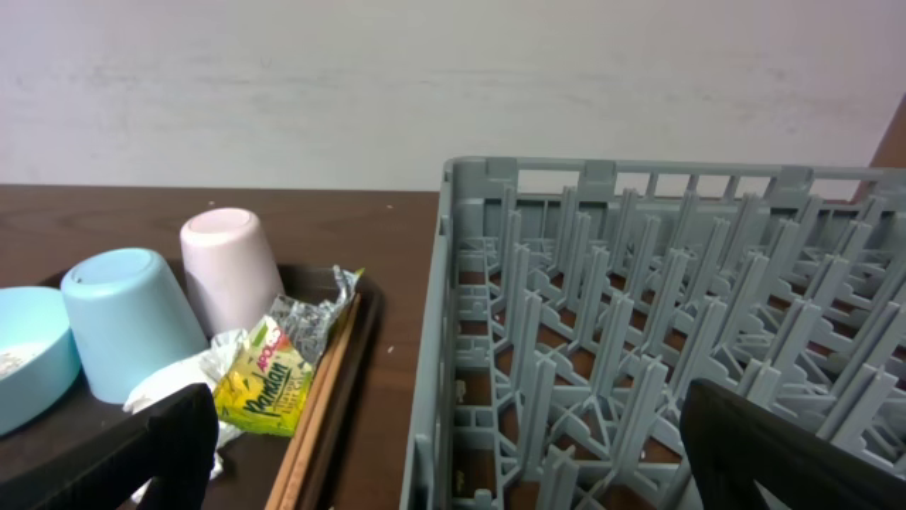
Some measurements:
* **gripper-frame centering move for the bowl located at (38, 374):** left by 0.249 m; down by 0.110 m
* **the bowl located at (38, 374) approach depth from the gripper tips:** 0.146 m
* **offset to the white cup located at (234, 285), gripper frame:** left by 0.159 m; down by 0.090 m; forward by 0.223 m
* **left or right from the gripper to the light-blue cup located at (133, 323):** left
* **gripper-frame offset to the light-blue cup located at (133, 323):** left by 0.195 m; down by 0.084 m; forward by 0.163 m
